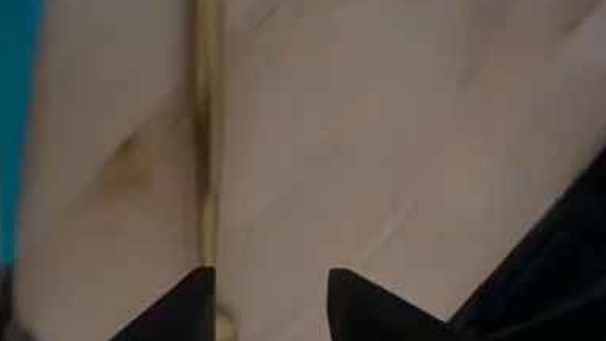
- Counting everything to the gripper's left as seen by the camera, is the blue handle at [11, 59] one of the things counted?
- Yes
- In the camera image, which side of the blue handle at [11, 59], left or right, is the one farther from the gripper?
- Left
